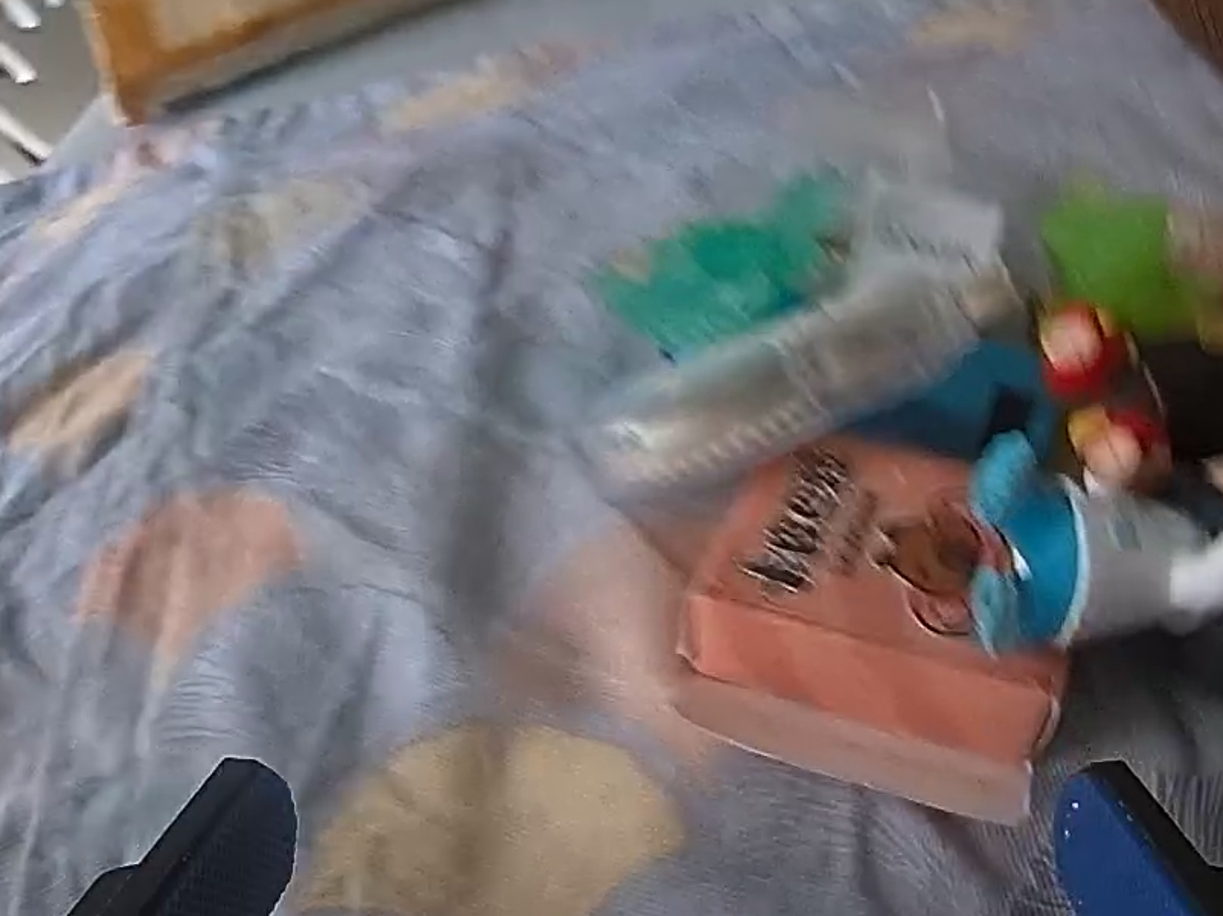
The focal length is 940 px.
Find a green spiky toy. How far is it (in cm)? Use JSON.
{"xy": [1112, 255], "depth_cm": 15.4}
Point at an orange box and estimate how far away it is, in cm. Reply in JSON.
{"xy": [860, 659], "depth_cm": 12.5}
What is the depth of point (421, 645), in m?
0.155
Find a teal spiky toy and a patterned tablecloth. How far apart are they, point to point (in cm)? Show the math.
Teal spiky toy: at (723, 262), depth ≈ 17.6 cm
Patterned tablecloth: at (372, 461), depth ≈ 18.6 cm
Difference across the image ≈ 8.0 cm
Depth difference = 18.6 - 17.6 = 1.0 cm
Distance = √(difference across the image² + depth difference²) = √(8.0² + 1.0²) = 8.1 cm
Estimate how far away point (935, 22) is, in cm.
31.7
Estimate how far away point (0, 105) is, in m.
0.464
